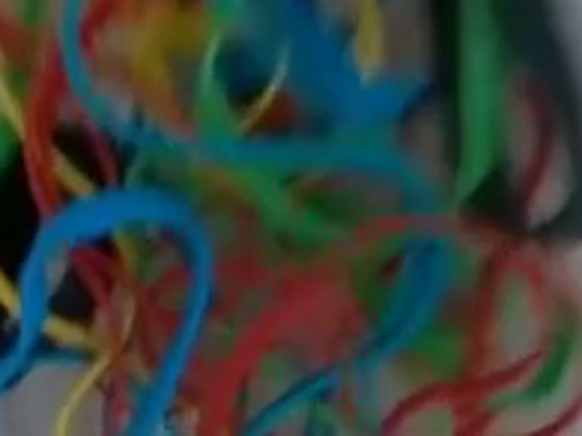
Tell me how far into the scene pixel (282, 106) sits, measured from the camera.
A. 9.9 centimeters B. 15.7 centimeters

B.

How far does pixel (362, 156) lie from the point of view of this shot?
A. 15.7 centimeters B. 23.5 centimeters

A.

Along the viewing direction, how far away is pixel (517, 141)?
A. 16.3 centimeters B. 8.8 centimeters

A.

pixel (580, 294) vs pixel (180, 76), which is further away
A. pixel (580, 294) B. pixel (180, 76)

A.

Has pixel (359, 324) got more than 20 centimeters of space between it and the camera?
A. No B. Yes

A.

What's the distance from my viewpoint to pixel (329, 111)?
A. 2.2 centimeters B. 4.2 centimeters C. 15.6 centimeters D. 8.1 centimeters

C.

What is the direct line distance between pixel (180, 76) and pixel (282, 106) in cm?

1.7 centimeters

